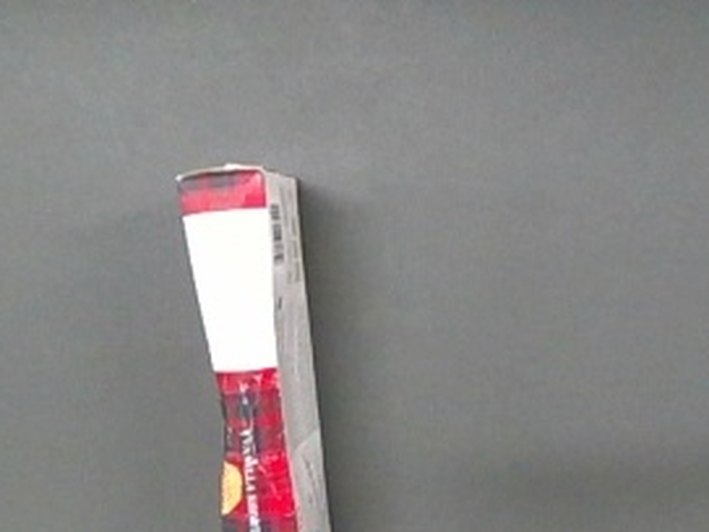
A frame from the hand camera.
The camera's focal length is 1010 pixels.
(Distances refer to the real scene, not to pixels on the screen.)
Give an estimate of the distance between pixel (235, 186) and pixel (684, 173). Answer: approximately 225 millimeters
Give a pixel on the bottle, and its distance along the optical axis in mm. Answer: This photo doesn't show any bottle.
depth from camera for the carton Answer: approximately 476 millimeters
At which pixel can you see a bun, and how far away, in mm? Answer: I can't answer that: there isn't a bun in the photo.
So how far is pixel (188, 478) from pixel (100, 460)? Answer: approximately 48 millimeters
